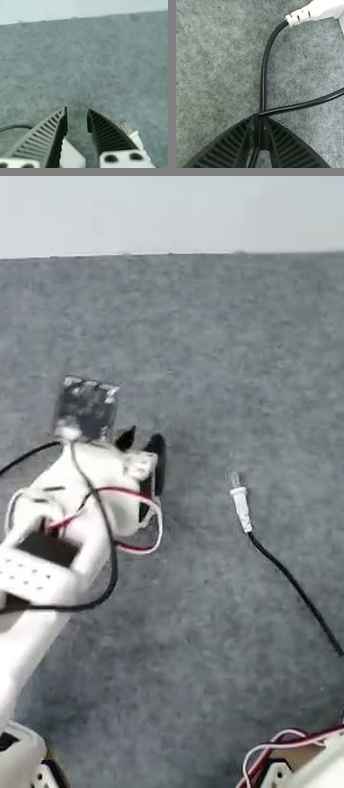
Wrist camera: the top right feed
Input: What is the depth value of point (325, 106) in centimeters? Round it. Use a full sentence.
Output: The depth of point (325, 106) is 14 cm.
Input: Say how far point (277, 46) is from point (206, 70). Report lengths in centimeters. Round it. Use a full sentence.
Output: The distance of point (277, 46) from point (206, 70) is about 5 cm.
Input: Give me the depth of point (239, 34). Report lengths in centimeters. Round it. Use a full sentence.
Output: Seen from the camera, point (239, 34) lies at a depth of 14 cm.
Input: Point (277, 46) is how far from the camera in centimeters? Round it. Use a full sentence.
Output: The distance between the lens and point (277, 46) is 14 cm.
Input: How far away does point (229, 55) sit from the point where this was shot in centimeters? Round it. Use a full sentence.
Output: Measured from the camera, point (229, 55) is 14 cm away.
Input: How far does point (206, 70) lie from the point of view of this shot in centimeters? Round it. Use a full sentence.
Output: The distance between the camera and point (206, 70) comes out to 14 cm.
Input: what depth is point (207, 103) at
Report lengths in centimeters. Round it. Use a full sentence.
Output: The distance from the camera to point (207, 103) is 13 cm.
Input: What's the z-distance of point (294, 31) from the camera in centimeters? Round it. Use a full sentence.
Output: From the lens, point (294, 31) is about 14 cm away.
